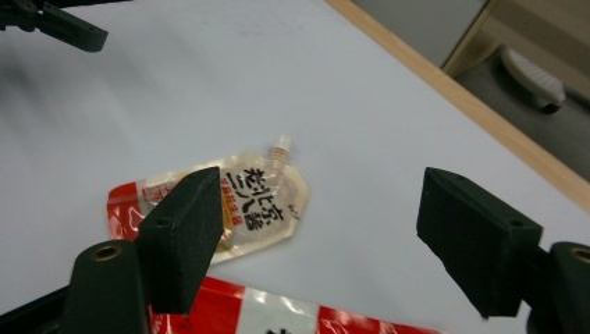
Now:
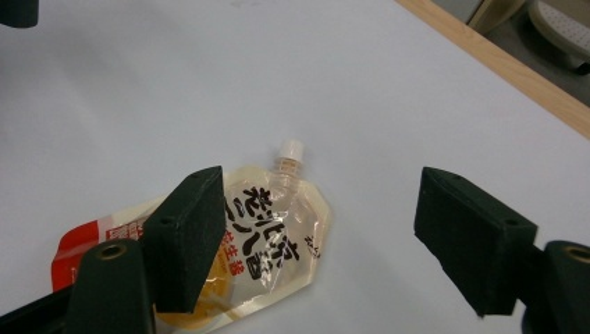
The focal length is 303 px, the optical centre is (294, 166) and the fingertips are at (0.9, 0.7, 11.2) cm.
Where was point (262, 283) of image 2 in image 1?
[255, 234]
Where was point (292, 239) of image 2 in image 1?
[278, 206]
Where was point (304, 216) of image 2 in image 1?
[288, 190]
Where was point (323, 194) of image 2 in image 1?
[304, 176]
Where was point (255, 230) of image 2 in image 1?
[251, 197]
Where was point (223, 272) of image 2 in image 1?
[227, 222]
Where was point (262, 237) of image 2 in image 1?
[256, 202]
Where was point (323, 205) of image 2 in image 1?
[303, 184]
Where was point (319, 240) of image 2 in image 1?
[299, 207]
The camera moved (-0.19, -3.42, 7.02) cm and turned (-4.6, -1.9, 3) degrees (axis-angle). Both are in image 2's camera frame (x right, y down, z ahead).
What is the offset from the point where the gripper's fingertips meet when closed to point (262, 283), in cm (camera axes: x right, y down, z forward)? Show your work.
Match in image 1: (255, 234)
Lens distortion: small
With the camera's turn undone = (255, 234) rotated by (4.6, 1.9, -3) degrees = (269, 210)
Parallax in y = 210 - 283 = -73 px
Pixels from centre = 210 - 166 = 44 px
Depth = (focal length × move down - pixels from centre × move ahead) / parallax = (303 × (-3.42) - 44 × 7.02) / (-73) = (-1036.26 - 308.88) / (-73) = -1345.14 / (-73) = 18.4 cm
Right of the camera = (x - centre x) × depth / focal length = (262 - 294) × 18.4 / 303 = -1.9 cm
Down from the camera = (y - centre y) × depth / focal length = (283 - 166) × 18.4 / 303 = 7.1 cm
Offset = (right, down, depth) - fingertips = (-1.9, 7.1, 18.4) - (0.9, 0.7, 11.2) = (-2.8, 6.4, 7.2) cm
Between the fingers? no
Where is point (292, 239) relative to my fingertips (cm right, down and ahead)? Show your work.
Match in image 1: (278, 206)
Lens distortion: small
With the camera's turn undone = (278, 206) rotated by (4.6, 1.9, -3) degrees = (290, 182)
Parallax in y = 182 - 239 = -57 px
Pixels from centre = 182 - 166 = 16 px
Depth = (focal length × move down - pixels from centre × move ahead) / parallax = (303 × (-3.42) - 16 × 7.02) / (-57) = (-1036.26 - 112.32) / (-57) = -1148.58 / (-57) = 20.2 cm
Right of the camera = (x - centre x) × depth / focal length = (292 - 294) × 20.2 / 303 = -0.1 cm
Down from the camera = (y - centre y) × depth / focal length = (239 - 166) × 20.2 / 303 = 4.9 cm
Offset = (right, down, depth) - fingertips = (-0.1, 4.9, 20.2) - (0.9, 0.7, 11.2) = (-1.0, 4.2, 9.0) cm
Between the fingers? no
